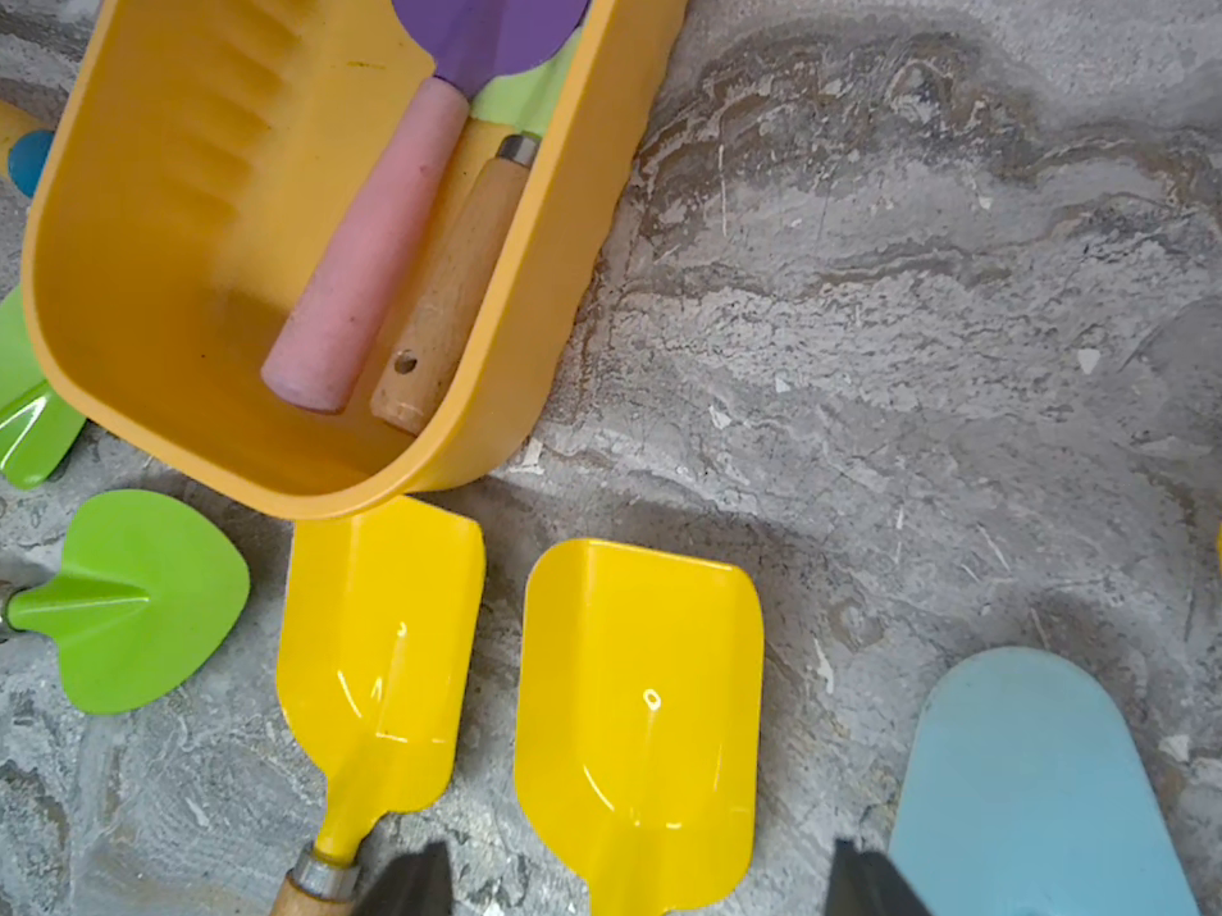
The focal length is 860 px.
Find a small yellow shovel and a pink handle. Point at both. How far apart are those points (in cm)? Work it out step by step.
Small yellow shovel: pixel (382, 586), depth: about 26.3 cm
Pink handle: pixel (331, 329), depth: about 25.8 cm
Offset in the image plane: about 7.4 cm
Depth offset = 26.3 - 25.8 = 0.5 cm
Straight-line distance = sqrt(offset in the image plane^2 + depth offset^2) = sqrt(7.4^2 + 0.5^2) = 7.4 cm
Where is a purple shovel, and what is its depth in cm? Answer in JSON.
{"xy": [493, 14], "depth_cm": 27.5}
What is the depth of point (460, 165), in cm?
28.4
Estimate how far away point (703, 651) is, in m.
0.224
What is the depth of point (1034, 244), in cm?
22.6
